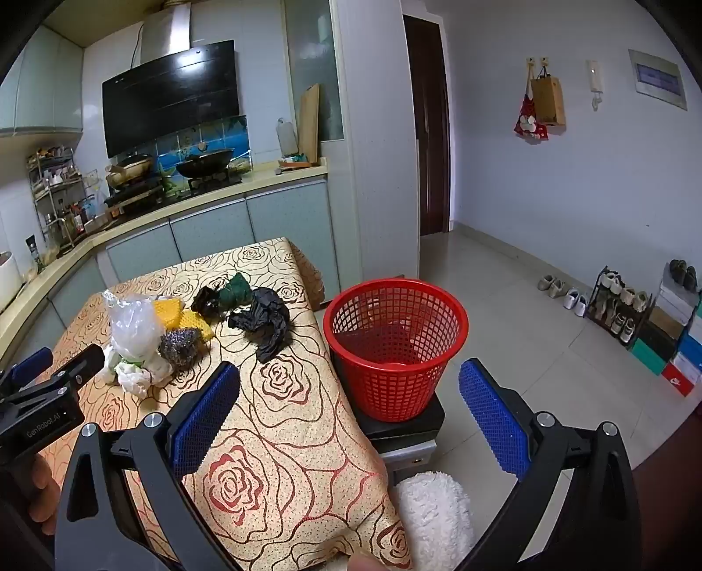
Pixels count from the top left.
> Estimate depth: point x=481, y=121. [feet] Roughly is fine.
5 ft.
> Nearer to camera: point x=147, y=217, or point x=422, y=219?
Point x=147, y=217.
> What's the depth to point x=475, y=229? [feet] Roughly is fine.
7 ft.
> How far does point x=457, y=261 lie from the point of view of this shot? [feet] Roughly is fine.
6 ft.
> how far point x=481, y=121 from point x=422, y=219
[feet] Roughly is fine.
3 ft.
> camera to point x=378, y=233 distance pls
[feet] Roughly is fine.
4 ft.
